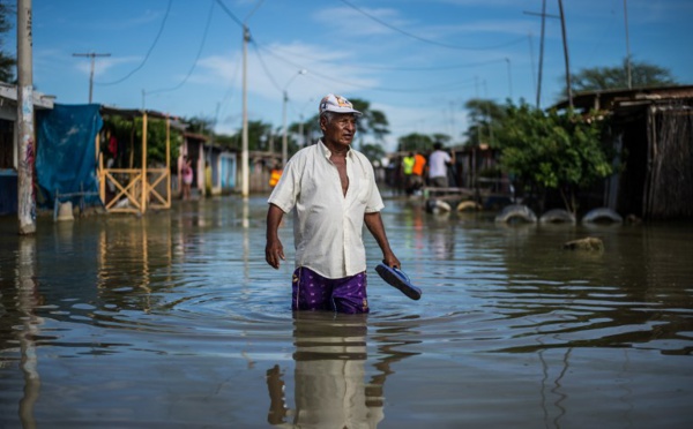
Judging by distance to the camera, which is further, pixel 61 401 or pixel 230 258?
pixel 230 258

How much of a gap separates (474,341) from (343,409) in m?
1.76

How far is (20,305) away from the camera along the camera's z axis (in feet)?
21.8

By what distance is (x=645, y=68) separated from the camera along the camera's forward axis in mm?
48156

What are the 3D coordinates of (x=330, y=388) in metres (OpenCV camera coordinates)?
(-0.07, 0.76, 3.93)

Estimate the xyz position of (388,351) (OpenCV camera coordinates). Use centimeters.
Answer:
(23, 73, 481)

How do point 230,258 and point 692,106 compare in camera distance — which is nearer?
point 230,258

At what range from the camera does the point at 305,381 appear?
4.07m

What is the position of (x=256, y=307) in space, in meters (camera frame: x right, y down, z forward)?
(-0.66, 0.69, 6.66)

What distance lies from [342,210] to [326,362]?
152cm

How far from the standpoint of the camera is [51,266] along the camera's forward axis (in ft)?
31.3

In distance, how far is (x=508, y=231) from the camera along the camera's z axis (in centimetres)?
1675

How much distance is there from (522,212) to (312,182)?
14762 millimetres

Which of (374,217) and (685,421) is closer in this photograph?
(685,421)

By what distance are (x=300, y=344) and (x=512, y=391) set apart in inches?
58.6

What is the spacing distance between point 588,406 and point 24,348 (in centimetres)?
298

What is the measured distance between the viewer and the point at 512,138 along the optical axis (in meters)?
21.5

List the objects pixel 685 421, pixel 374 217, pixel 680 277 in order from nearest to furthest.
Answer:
pixel 685 421 → pixel 374 217 → pixel 680 277

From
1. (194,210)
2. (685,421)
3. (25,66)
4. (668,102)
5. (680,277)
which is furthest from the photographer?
(194,210)

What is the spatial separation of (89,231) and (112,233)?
0.83 metres

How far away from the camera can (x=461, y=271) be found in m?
9.48

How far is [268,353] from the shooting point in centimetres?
473

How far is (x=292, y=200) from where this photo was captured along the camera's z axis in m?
5.87
